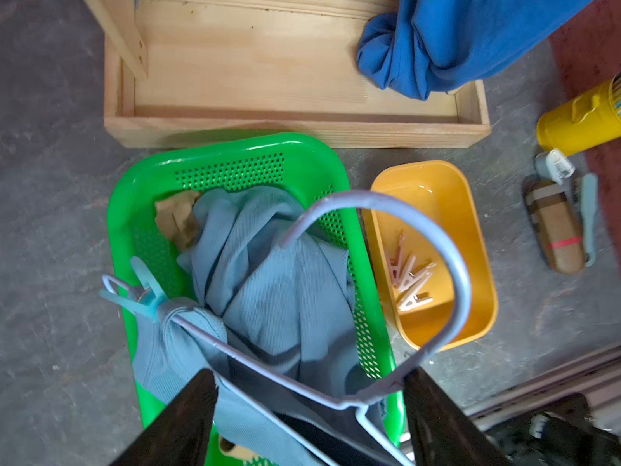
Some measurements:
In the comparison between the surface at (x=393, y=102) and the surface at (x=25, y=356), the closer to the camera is the surface at (x=25, y=356).
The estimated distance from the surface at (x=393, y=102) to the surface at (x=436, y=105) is 3.4 inches.
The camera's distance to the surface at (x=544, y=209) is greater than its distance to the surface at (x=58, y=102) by 4.3 inches.
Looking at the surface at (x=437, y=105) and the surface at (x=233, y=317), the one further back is the surface at (x=437, y=105).
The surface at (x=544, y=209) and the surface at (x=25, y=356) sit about 31.6 inches from each other.
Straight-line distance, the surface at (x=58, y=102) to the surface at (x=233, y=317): 14.8 inches.
